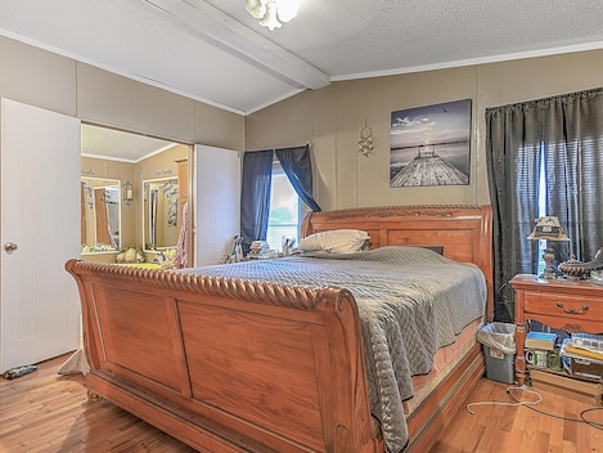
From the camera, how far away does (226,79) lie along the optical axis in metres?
4.24

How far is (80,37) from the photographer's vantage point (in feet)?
10.8

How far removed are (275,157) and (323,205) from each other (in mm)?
916

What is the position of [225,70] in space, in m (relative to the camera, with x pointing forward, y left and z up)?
(4.03, 0.77, 1.60)

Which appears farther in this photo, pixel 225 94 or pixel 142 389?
pixel 225 94

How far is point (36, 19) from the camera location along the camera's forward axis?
3023mm

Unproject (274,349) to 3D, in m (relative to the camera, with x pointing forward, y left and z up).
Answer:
(1.50, 0.10, -0.47)

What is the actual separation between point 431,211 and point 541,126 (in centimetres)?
108

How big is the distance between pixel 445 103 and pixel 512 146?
0.75 metres

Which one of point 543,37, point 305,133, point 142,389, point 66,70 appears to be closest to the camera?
point 142,389

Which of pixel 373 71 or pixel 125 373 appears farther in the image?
pixel 373 71

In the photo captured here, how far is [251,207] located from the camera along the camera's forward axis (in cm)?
497

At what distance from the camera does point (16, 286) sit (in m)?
3.13

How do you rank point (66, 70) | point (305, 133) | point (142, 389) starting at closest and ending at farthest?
point (142, 389) < point (66, 70) < point (305, 133)

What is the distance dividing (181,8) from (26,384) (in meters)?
2.89

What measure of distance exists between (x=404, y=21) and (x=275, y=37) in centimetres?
107

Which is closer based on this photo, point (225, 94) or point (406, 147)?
point (406, 147)

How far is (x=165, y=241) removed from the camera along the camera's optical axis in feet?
21.7

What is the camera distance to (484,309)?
292 centimetres

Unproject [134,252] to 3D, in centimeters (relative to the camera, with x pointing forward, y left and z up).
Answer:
(660, 276, -44)

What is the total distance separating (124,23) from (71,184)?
1.43 metres

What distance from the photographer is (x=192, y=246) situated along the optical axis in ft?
15.2

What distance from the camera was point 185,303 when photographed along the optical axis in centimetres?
184
